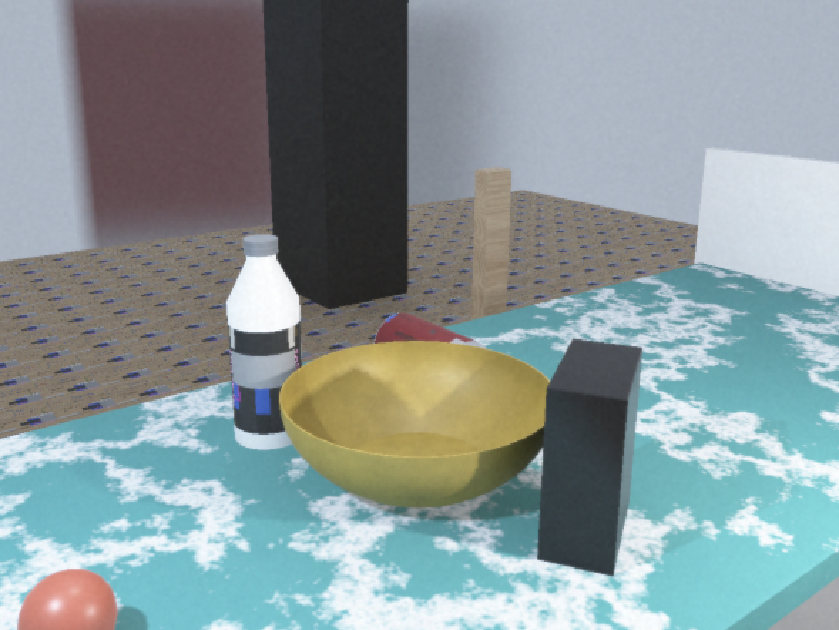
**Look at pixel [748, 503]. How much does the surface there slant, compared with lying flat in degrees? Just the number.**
0

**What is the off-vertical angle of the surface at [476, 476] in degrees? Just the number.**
20

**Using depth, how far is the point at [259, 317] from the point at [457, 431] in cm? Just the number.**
21

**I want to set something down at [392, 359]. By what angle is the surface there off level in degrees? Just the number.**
75

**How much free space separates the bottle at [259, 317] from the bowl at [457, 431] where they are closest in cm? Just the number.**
1

